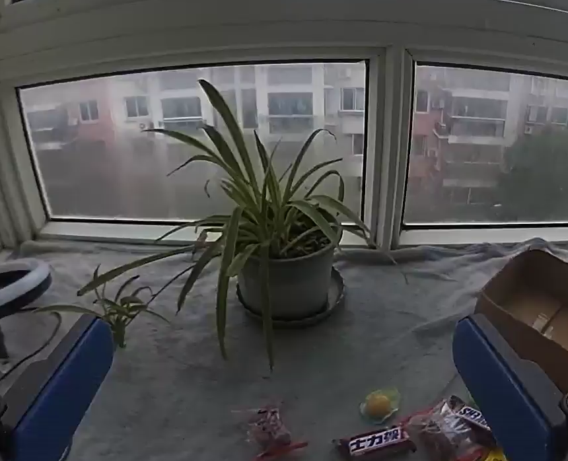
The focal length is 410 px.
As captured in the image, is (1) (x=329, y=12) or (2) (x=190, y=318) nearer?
(1) (x=329, y=12)

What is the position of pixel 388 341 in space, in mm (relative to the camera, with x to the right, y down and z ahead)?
(130, 141, 487)

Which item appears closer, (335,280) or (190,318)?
(190,318)

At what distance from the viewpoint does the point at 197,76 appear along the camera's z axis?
22.95 inches

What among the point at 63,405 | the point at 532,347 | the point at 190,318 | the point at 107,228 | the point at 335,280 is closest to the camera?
the point at 63,405

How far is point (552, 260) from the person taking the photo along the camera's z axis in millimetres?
505

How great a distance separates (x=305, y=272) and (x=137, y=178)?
0.383 m

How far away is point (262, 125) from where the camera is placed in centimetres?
61.0

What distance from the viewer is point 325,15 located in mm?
461

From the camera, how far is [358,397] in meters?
0.416

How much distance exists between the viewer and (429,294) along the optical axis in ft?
1.828

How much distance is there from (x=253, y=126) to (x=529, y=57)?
1.426 feet

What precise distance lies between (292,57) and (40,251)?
0.579 metres

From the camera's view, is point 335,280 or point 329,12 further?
point 335,280

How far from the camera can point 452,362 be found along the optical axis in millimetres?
445

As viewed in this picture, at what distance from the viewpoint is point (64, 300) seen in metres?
0.563

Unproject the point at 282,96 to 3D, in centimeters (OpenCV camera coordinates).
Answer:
(-0.2, -20.0, 58.4)

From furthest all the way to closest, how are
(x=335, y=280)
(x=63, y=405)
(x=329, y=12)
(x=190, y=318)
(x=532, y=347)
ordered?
(x=335, y=280) → (x=190, y=318) → (x=329, y=12) → (x=532, y=347) → (x=63, y=405)

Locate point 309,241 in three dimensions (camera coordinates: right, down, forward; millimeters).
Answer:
(33, 14, 525)

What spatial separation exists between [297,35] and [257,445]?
0.484 meters

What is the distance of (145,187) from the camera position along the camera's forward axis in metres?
0.695

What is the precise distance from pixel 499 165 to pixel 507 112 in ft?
0.302

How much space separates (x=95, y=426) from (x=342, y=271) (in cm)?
41.4
